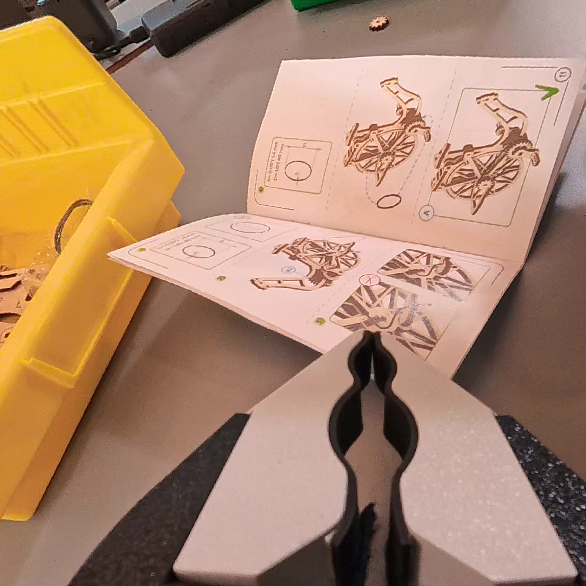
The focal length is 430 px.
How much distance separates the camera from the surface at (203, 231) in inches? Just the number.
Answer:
8.9
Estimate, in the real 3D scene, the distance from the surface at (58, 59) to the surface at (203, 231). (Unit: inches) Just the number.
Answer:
4.0
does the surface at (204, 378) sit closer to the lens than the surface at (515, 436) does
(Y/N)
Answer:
N.
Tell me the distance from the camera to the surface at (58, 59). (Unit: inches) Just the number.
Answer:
9.8
